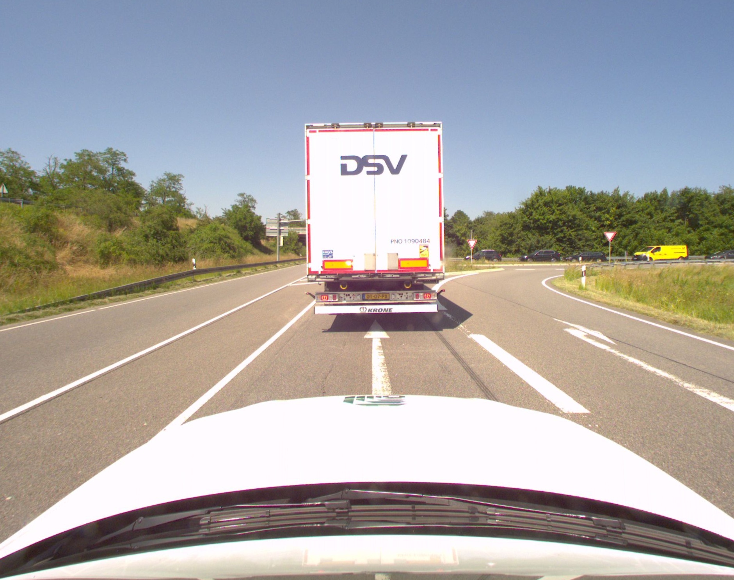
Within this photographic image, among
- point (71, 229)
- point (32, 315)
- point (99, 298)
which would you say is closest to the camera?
point (32, 315)

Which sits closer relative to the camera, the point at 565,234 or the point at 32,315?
the point at 32,315

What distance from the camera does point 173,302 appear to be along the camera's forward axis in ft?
41.0

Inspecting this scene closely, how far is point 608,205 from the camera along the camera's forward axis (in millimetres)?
50206

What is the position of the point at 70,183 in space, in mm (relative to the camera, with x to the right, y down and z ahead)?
(-46365, -16531, 58111)

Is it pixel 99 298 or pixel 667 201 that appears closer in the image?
pixel 99 298

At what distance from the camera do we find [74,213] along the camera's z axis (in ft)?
92.0

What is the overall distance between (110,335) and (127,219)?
27696 mm

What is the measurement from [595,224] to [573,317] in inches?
1999

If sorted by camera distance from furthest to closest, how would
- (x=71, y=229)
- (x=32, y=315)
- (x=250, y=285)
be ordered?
1. (x=71, y=229)
2. (x=250, y=285)
3. (x=32, y=315)

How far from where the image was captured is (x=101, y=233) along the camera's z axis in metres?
27.0

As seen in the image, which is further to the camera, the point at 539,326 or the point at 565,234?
the point at 565,234

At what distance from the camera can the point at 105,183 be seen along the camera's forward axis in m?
55.6

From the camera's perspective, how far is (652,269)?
102 feet

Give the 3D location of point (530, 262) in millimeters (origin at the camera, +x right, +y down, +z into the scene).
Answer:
(16658, -2840, 38267)

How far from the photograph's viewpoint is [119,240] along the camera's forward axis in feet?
73.8

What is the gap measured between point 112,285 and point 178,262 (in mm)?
11951

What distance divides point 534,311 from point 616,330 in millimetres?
2357

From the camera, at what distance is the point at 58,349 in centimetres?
648

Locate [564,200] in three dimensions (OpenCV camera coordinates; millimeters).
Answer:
(26160, -11797, 48929)

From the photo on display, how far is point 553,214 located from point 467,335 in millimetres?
52366

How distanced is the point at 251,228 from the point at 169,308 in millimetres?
63237

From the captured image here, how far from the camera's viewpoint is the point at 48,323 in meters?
8.98
